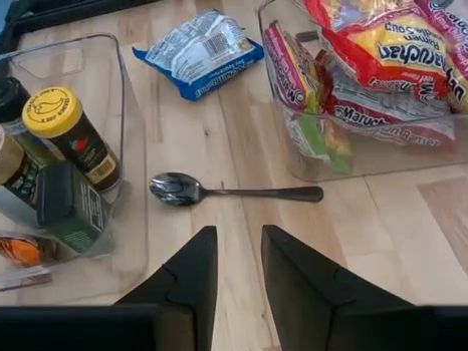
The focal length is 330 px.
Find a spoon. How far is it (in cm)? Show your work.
Location: (178, 189)
Endpoints: (150, 190), (322, 190)
Size in pixels = 322 - 150 = 172 px
Actual size: about 17.1 cm
Distance = focal length * actual size / size in pixels = 330 * 17.1 / 172 = 32.8 cm
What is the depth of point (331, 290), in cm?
6.4
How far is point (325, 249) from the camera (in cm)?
29.0
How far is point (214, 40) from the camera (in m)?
0.395
